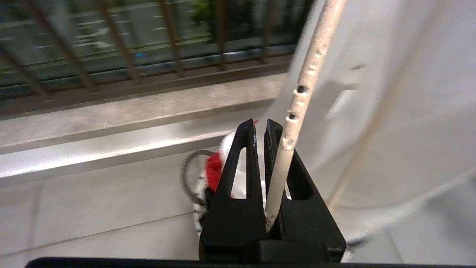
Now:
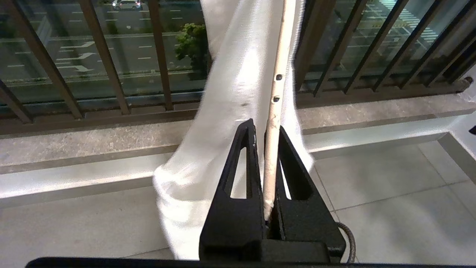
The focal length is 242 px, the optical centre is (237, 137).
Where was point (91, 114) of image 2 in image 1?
[106, 87]
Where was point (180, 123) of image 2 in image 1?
[193, 90]
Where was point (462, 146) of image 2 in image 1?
out of view
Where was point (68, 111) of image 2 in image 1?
[83, 85]
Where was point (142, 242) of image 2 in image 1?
[168, 207]
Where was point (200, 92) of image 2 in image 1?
[212, 56]
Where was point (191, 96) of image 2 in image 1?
[203, 61]
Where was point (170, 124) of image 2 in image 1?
[184, 92]
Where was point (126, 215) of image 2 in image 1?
[151, 182]
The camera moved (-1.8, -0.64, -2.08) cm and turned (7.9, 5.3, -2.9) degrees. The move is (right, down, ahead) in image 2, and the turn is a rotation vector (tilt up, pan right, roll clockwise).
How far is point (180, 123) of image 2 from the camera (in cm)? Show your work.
Same point in image 1: (193, 90)
Lens distortion: small
Without the rotation = (193, 90) rotated by (-7.9, -5.3, 2.9) degrees = (172, 121)
Disparity in x = 172 − 180 = -8 px, too small to triangulate
Depth ≈ 80.5 cm
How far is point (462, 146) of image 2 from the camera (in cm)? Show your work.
Same point in image 1: out of view, so can't triangulate
Depth ≈ 112.6 cm
